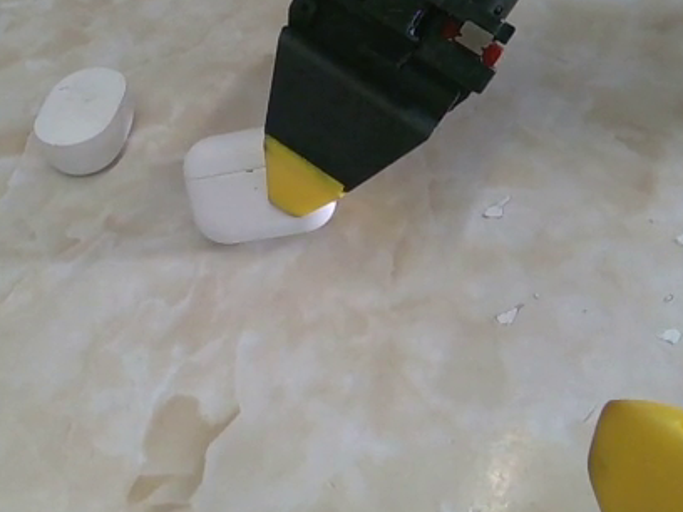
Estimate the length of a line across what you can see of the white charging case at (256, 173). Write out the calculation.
Real size ≈ 4.5 cm
Edges: (249, 131), (268, 238)
Apparent size = √((268 - 249)² + (238 - 131)²) = 109 px
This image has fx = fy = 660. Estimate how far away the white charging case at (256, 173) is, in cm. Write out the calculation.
Depth = focal length · real size / apparent size = 660 · 4.5 / 109 = 27.2 cm
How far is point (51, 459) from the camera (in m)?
0.226
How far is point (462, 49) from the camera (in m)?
0.198
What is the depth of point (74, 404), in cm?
23.9
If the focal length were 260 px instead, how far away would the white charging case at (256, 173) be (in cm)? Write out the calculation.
Depth = focal length · real size / apparent size = 260 · 4.5 / 109 = 10.7 cm
